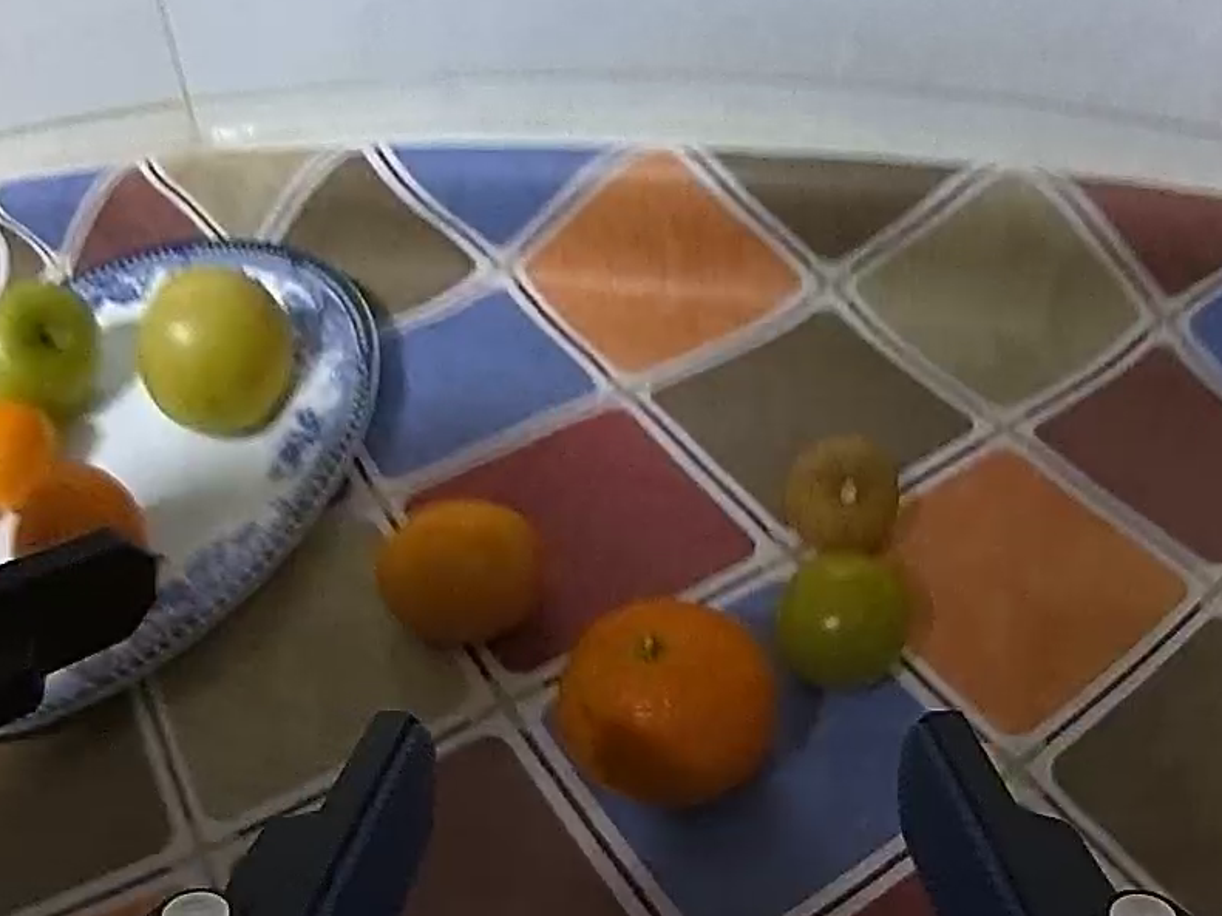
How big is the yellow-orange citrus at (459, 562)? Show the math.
Actual size ≈ 3.4 cm
Opposite edges: (459, 496), (459, 649)
Size in the image = 649 - 496 = 153 px
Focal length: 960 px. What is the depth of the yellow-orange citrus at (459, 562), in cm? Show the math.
Distance = focal length · actual size / size in the image = 960 · 3.4 / 153 = 21.3 cm
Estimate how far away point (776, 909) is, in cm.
16.7
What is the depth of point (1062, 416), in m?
0.259
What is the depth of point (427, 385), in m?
0.283
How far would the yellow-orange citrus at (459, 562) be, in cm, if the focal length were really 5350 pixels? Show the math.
Distance = focal length · actual size / size in the image = 5350 · 3.4 / 153 = 118.9 cm
